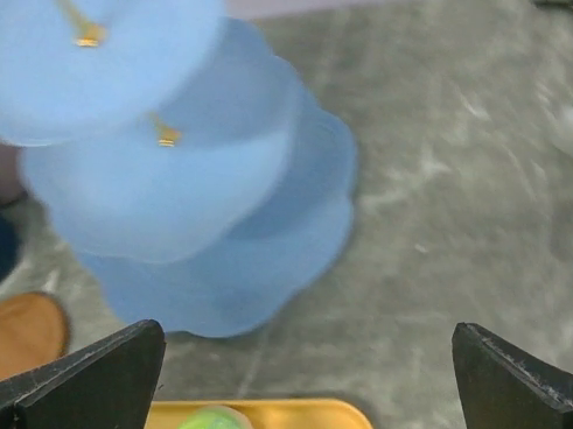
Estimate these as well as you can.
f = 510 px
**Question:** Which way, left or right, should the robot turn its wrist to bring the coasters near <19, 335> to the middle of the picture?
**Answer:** left

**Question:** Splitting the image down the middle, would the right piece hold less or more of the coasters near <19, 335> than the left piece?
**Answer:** less

